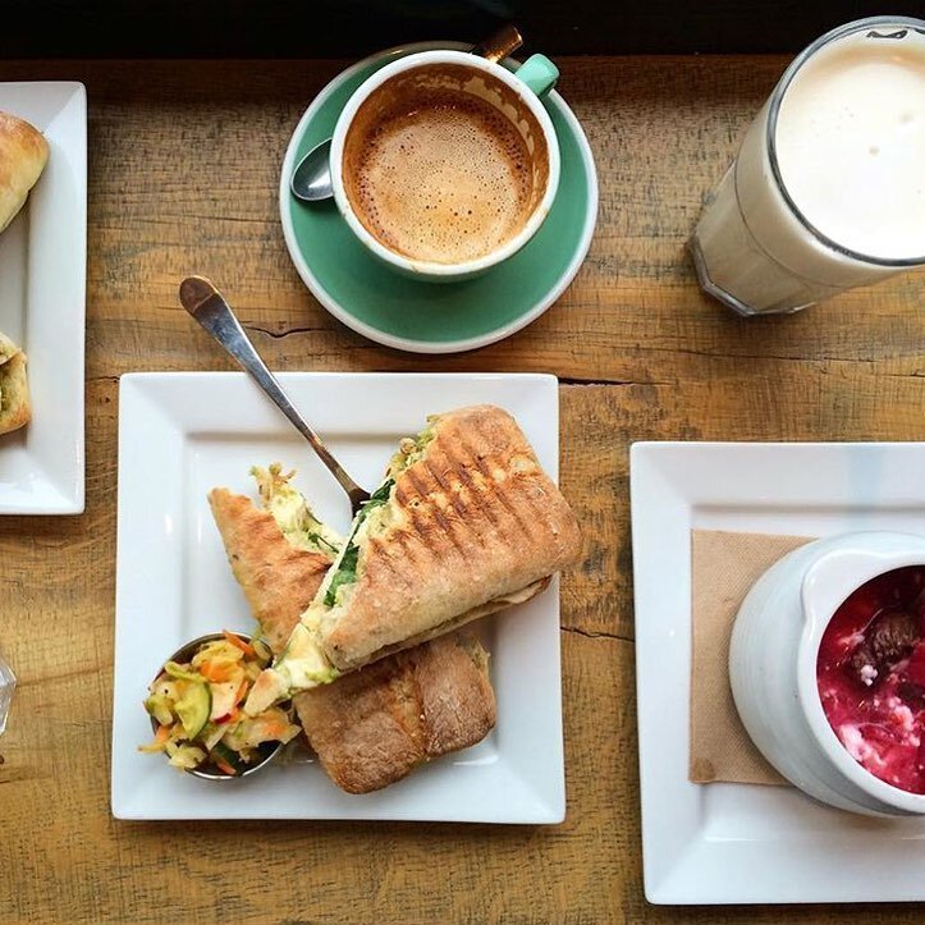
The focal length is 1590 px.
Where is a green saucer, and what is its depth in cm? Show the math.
Pixel: (434, 301)
Endpoints: (283, 227), (582, 260)
Apparent size = √((582 − 283)² + (260 − 227)²) = 301 px
True size ≈ 14.8 cm
Distance = focal length × true size ÷ apparent size = 1590 × 14.8 ÷ 301 = 78.2 cm
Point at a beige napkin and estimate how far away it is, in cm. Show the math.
Pixel: (711, 653)
Endpoints: (719, 778), (727, 532)
Apparent size = √((727 − 719)² + (778 − 532)²) = 246 px
True size ≈ 12.0 cm
Distance = focal length × true size ÷ apparent size = 1590 × 12.0 ÷ 246 = 77.6 cm
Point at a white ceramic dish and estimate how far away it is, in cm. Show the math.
Pixel: (211, 599)
Endpoints: (134, 376), (499, 822)
Apparent size = √((499 − 134)² + (822 − 376)²) = 576 px
True size ≈ 28.0 cm
Distance = focal length × true size ÷ apparent size = 1590 × 28.0 ÷ 576 = 77.3 cm
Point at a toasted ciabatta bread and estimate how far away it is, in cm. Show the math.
Pixel: (371, 697)
Endpoints: (210, 493), (440, 754)
Apparent size = √((440 − 210)² + (754 − 493)²) = 348 px
True size ≈ 16.2 cm
Distance = focal length × true size ÷ apparent size = 1590 × 16.2 ÷ 348 = 74.0 cm
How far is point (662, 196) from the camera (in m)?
0.82
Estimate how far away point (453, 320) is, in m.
0.78
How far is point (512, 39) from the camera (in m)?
0.77
